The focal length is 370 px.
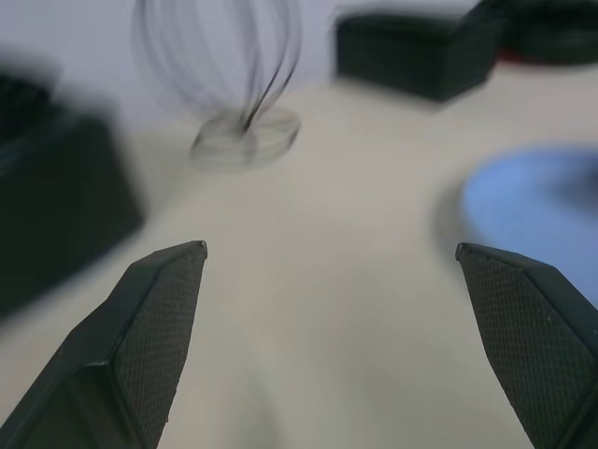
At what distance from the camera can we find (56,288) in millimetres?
285

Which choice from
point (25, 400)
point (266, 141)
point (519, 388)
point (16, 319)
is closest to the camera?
point (25, 400)

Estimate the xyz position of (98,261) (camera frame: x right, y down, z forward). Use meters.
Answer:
(-0.168, 0.030, 0.306)

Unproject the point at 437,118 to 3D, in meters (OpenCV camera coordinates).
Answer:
(0.170, -0.133, 0.452)

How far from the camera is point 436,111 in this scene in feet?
1.53

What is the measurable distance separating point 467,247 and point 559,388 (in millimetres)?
39

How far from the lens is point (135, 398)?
6.1 centimetres

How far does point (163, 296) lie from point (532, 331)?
7.2 cm

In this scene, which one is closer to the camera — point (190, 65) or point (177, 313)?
point (177, 313)

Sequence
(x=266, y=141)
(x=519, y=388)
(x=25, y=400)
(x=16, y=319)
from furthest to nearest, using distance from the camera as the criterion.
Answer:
1. (x=266, y=141)
2. (x=16, y=319)
3. (x=519, y=388)
4. (x=25, y=400)

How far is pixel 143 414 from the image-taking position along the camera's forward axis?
6.3 centimetres

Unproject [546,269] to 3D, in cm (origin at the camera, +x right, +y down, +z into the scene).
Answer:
(5.0, 0.9, 7.3)

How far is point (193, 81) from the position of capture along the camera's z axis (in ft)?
1.77

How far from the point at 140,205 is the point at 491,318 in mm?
318

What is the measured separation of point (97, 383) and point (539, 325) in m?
0.08

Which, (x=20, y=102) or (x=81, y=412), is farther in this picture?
(x=20, y=102)

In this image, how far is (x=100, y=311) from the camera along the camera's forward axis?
64 mm

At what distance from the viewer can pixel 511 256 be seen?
82 millimetres

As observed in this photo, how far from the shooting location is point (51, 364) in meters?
0.06

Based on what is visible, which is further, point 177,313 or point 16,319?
point 16,319

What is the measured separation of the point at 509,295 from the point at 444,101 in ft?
1.54

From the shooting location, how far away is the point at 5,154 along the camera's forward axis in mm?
239

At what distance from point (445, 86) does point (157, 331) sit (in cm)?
50.2
